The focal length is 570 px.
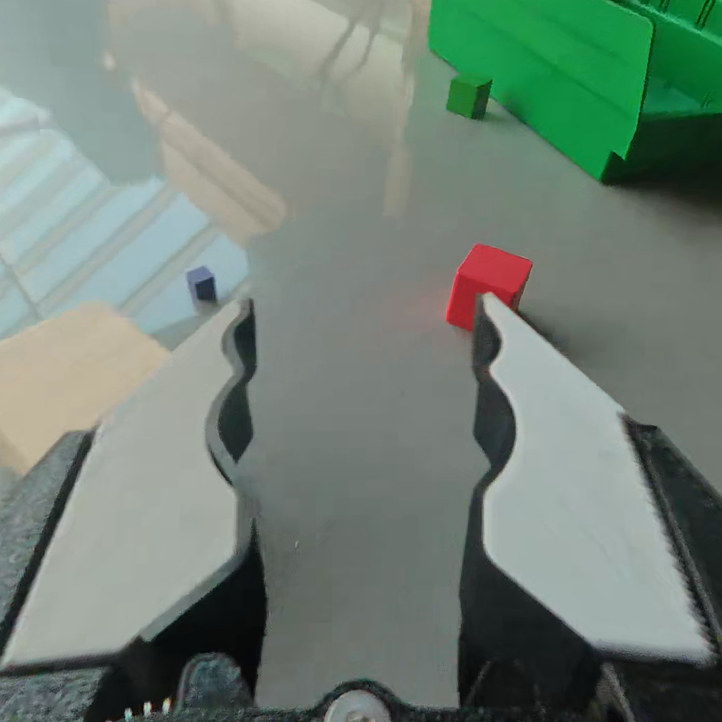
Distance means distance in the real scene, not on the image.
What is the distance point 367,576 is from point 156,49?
480 mm

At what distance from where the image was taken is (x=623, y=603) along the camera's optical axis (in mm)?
66

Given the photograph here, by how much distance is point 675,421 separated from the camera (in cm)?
24.7

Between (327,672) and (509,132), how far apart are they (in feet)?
1.311

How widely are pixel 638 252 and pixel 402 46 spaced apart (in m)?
0.342

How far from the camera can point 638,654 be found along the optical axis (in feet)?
0.201

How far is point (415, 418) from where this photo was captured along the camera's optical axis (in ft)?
0.783

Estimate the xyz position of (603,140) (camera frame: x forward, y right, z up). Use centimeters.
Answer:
(37.8, 16.3, 14.7)

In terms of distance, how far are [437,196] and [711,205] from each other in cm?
19.0

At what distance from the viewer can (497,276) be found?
0.858ft

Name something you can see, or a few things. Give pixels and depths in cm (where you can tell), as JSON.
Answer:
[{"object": "green bin", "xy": [653, 48]}, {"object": "green cube", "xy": [468, 96], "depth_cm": 43.9}, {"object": "small dark blue cube", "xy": [202, 284], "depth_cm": 27.4}, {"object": "blurred wooden block", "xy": [53, 382], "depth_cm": 17.3}, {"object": "grey table", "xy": [357, 137], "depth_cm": 41.1}, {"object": "red cube", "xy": [490, 282]}]

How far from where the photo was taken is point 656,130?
1.173ft

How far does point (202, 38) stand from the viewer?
518mm

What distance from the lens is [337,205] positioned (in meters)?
0.347

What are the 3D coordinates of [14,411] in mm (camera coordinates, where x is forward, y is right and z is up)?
(166, -98, -14)
